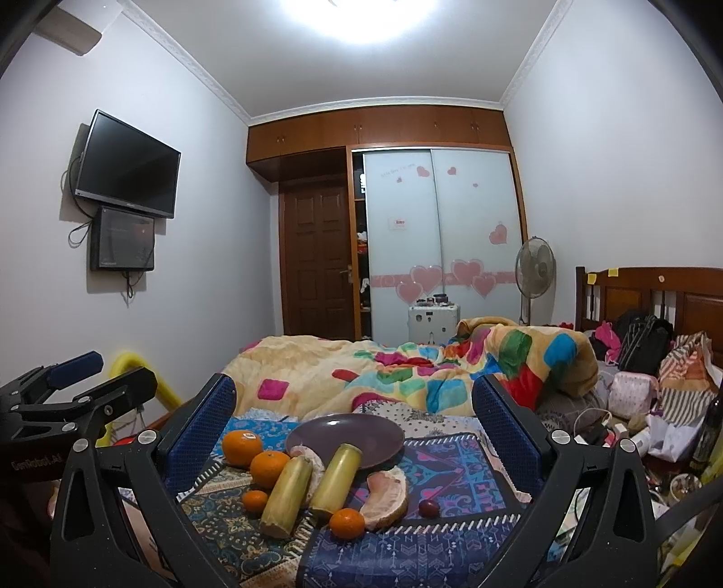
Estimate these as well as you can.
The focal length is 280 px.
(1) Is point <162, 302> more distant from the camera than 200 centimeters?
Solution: no
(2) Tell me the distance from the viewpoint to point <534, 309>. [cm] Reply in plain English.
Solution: In this image, the depth of point <534, 309> is roughly 189.6 centimeters.
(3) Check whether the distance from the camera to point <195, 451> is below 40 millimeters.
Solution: no
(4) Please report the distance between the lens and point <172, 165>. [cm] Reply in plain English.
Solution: Along the camera's viewing axis, point <172, 165> is 127.3 centimeters out.
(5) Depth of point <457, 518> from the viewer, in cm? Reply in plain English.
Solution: The distance between the lens and point <457, 518> is 22.9 centimeters.
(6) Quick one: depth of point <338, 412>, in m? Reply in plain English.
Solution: In this image, the depth of point <338, 412> is roughly 0.661 meters.
